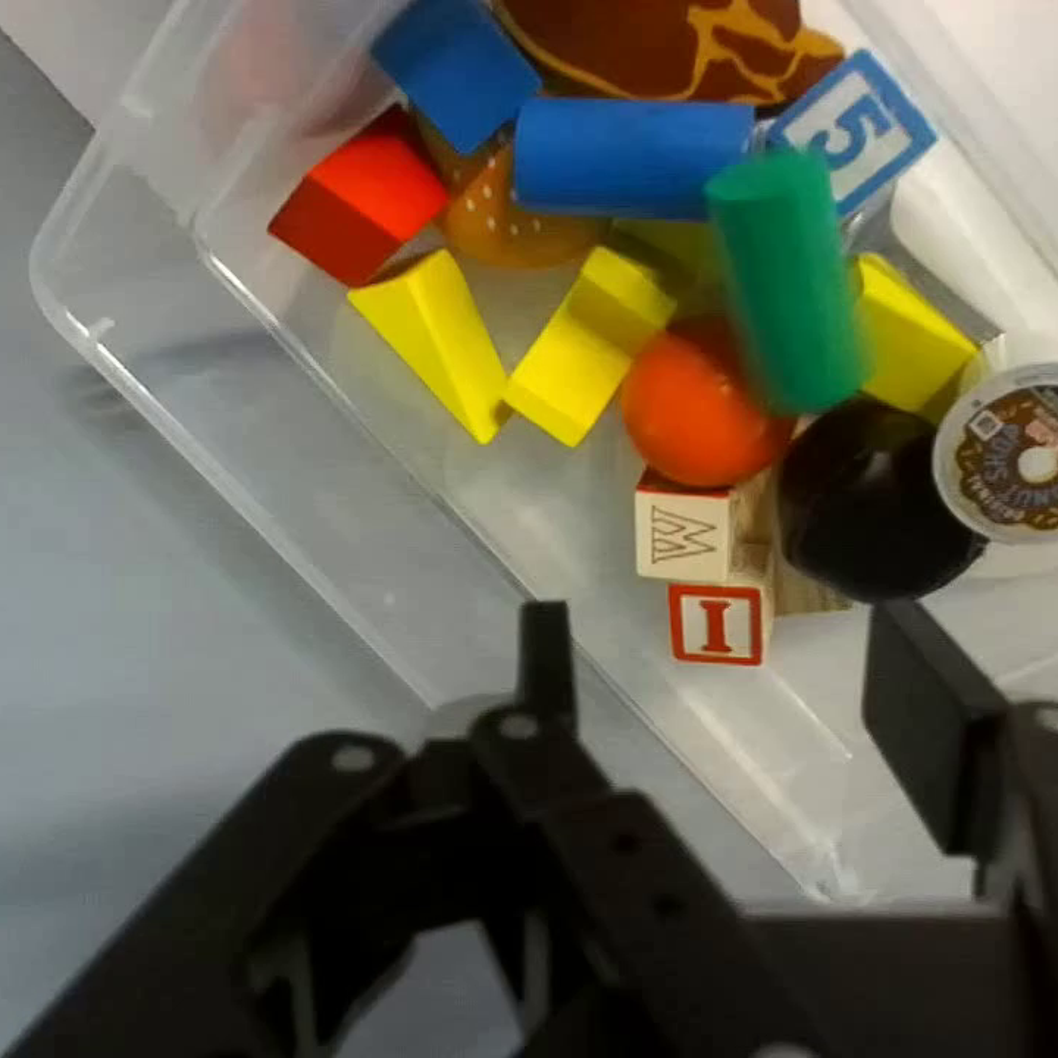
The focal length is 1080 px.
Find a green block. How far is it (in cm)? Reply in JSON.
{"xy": [769, 196], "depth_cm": 24.9}
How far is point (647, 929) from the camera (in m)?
0.09
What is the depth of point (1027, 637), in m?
0.38
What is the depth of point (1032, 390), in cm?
25.8
